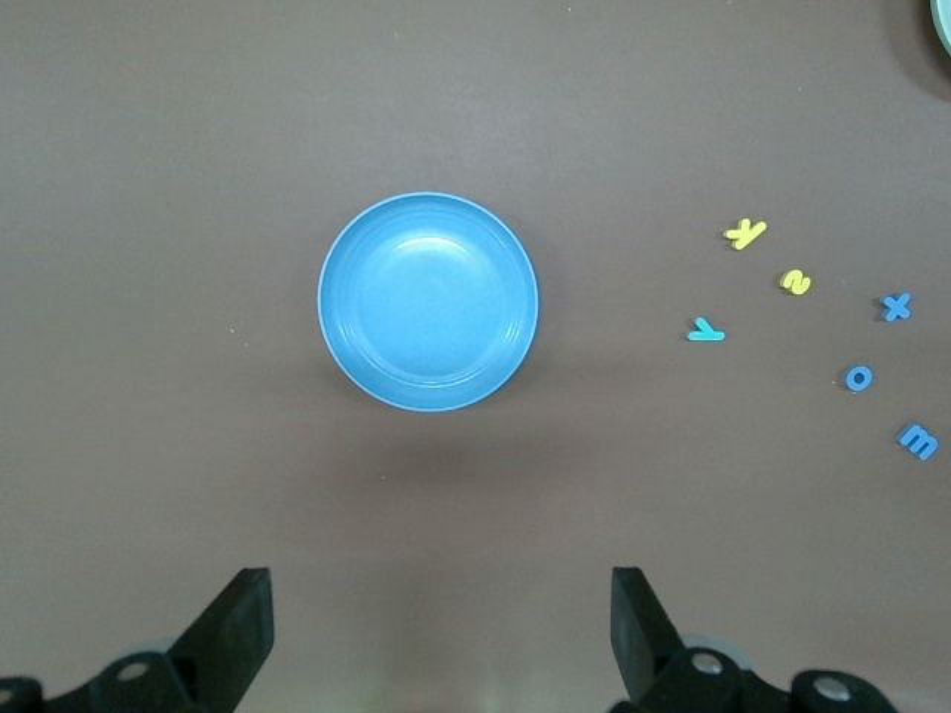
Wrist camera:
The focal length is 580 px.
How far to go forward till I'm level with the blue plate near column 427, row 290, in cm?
About 37.6 cm, forward only.
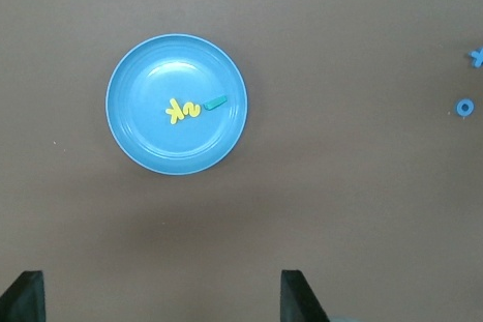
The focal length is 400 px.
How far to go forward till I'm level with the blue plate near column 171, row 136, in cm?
About 42.1 cm, forward only.
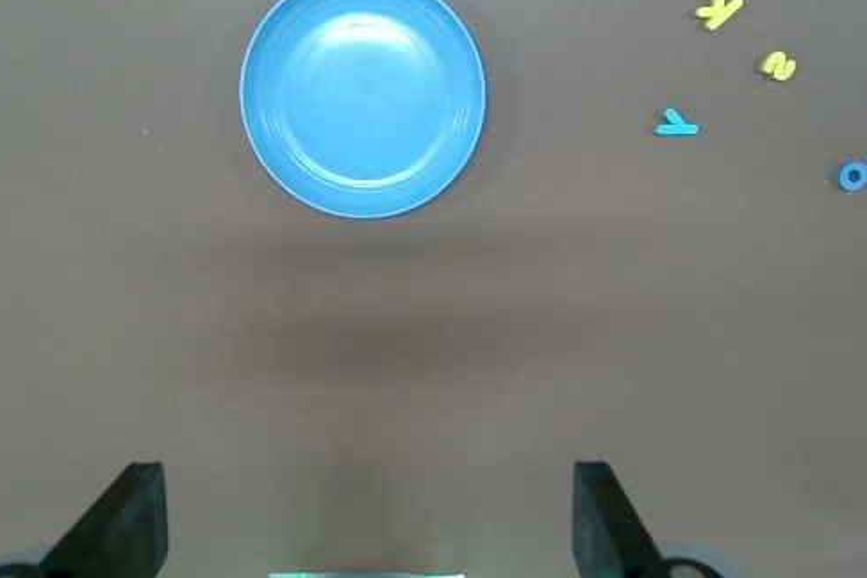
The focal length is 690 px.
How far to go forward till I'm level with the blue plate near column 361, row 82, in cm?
About 41.9 cm, forward only.
